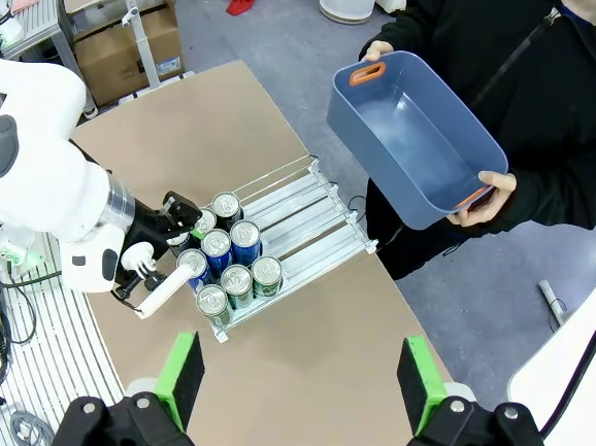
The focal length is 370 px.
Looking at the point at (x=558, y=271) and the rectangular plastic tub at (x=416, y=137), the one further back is the point at (x=558, y=271).
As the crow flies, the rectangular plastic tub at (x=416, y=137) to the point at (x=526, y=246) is 1.70 meters.
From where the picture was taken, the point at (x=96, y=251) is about 0.33 meters away.
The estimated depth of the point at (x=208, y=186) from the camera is 0.82 meters.
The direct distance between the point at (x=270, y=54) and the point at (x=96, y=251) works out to 2.18 meters.
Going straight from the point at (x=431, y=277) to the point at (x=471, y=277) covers 0.24 meters.
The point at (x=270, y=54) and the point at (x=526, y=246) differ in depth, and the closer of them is the point at (x=526, y=246).
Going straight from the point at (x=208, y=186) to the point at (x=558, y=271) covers 2.08 meters.
